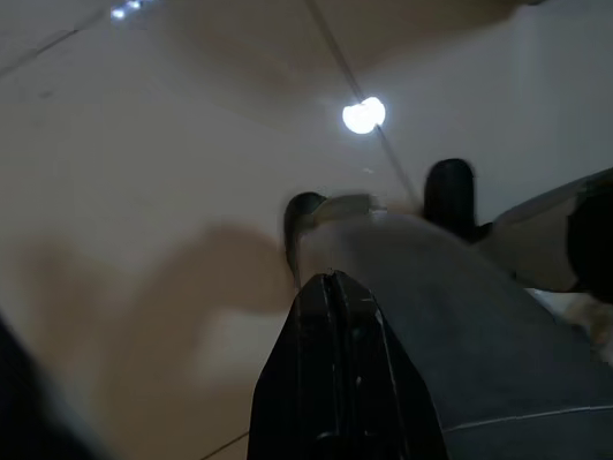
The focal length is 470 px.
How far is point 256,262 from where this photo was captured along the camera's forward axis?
0.606 metres

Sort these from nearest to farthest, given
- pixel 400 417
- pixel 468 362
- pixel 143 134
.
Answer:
pixel 400 417 → pixel 468 362 → pixel 143 134

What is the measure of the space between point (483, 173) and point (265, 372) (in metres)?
0.601

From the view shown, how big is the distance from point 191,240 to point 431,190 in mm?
311

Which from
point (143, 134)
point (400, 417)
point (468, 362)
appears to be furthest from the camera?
point (143, 134)

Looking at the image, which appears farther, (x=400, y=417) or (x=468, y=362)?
(x=468, y=362)

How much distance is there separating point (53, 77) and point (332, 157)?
36.7cm

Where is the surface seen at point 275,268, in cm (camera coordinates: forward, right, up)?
(60.8, -4.0, -4.9)

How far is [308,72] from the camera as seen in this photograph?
59.9cm

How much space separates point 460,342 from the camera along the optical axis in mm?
115

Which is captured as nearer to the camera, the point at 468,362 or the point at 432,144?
the point at 468,362

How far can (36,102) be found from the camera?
586mm

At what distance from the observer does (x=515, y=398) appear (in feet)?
0.332

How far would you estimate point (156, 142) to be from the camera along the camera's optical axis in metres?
0.594

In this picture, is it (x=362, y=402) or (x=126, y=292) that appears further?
(x=126, y=292)

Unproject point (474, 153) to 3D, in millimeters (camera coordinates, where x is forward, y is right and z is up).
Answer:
(620, 220, 100)

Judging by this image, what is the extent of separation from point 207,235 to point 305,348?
53.6cm

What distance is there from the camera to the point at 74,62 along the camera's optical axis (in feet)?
1.923

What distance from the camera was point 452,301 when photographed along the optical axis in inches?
5.58

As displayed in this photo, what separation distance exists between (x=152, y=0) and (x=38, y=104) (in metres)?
0.195

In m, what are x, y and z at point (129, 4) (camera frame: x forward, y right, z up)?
(0.586, -0.223, 0.284)

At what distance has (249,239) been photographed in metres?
0.604

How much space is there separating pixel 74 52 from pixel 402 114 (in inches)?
16.72
